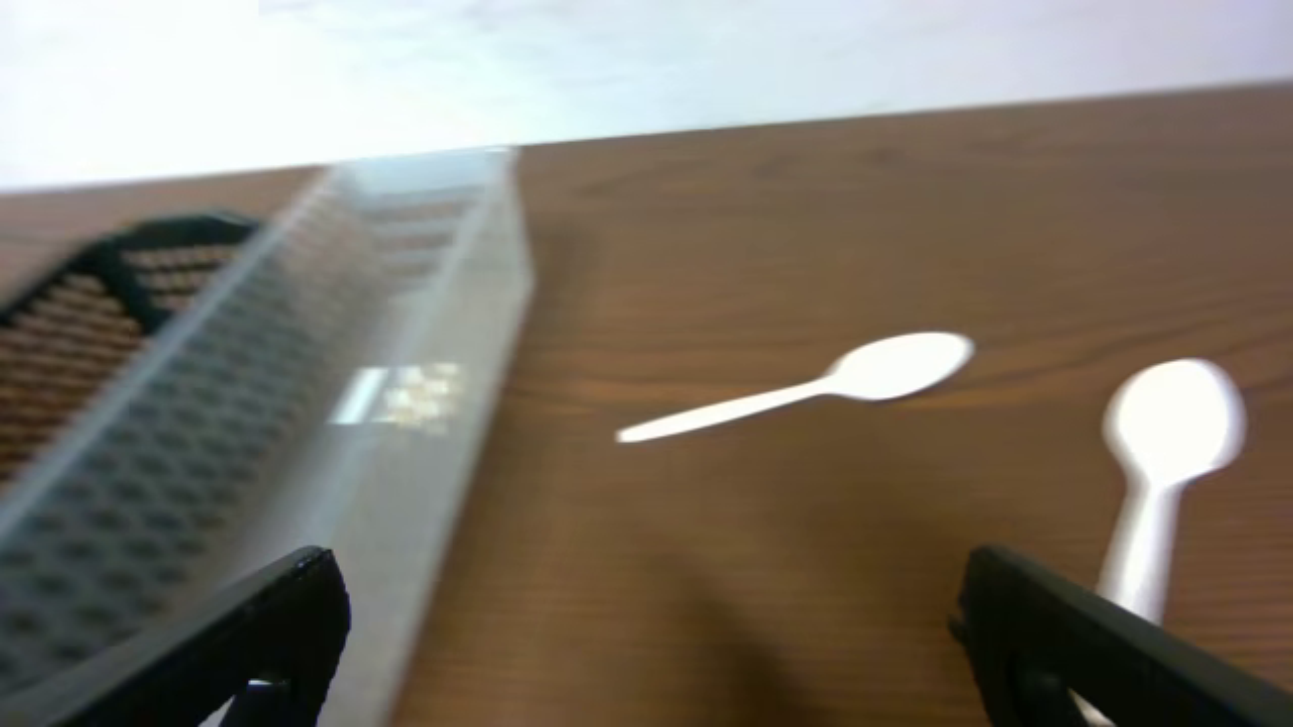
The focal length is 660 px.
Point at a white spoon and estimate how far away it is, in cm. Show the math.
Position in the image: (900, 364)
Endpoints: (617, 436), (971, 348)
Span in the image = sqrt((971 - 617)^2 + (436 - 348)^2) = 365 px
Actual span: about 18.5 cm
Depth = focal length * actual span / span in the image = 660 * 18.5 / 365 = 33.5 cm
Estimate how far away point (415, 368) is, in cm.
25.9
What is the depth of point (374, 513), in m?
0.23
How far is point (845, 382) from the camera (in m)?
0.33
